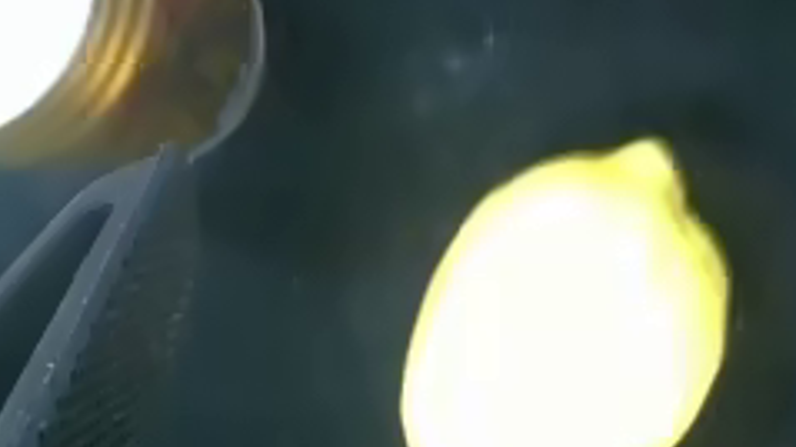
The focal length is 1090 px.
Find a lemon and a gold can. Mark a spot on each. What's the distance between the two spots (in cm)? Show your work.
Lemon: pixel (567, 338), depth ~ 21.0 cm
Gold can: pixel (14, 18), depth ~ 18.3 cm
Gap across the image ~ 11.1 cm
Depth gap = 21.0 - 18.3 = 2.7 cm
Distance = sqrt(gap across the image**2 + depth gap**2) = sqrt(11.1**2 + 2.7**2) = 11.4 cm
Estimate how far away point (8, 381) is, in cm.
9.2
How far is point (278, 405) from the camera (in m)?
0.272
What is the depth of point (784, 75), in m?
0.257
